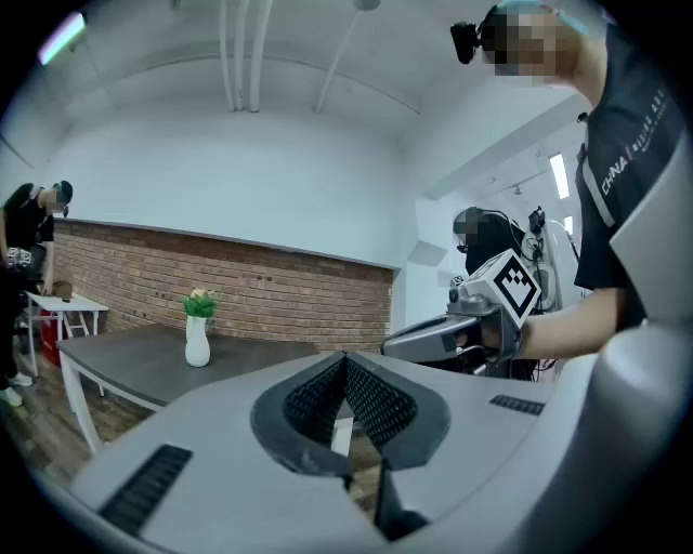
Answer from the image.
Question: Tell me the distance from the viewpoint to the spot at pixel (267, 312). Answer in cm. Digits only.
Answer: 109.8

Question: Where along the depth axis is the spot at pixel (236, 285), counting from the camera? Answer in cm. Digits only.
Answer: 104.1

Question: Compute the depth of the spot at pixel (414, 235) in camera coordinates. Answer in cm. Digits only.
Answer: 131.0

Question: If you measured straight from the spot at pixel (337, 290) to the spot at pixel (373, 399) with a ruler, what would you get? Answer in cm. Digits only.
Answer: 125.2

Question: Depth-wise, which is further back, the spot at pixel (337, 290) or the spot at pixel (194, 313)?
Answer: spot at pixel (337, 290)

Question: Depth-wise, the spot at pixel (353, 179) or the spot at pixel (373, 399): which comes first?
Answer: spot at pixel (373, 399)

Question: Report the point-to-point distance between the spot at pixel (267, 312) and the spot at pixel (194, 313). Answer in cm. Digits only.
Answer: 60.9

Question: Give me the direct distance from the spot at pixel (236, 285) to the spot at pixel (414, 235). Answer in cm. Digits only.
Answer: 144.6

